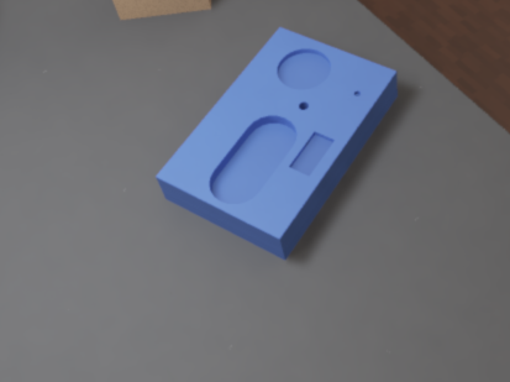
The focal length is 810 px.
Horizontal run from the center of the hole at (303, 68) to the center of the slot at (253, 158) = 11 centimetres
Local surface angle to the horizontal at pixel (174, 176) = 1 deg
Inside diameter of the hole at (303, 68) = 5 centimetres
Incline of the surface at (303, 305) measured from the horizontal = 0 deg
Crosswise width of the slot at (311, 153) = 2 centimetres
